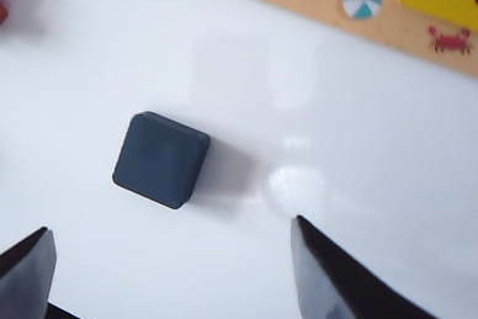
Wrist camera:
**Question:** Estimate the cube seen at (162, 159)'s real width, not how big it looks in the image. (Unit: inches) Reply in plain English.
**Answer:** Somewhere near 1.3 inches.

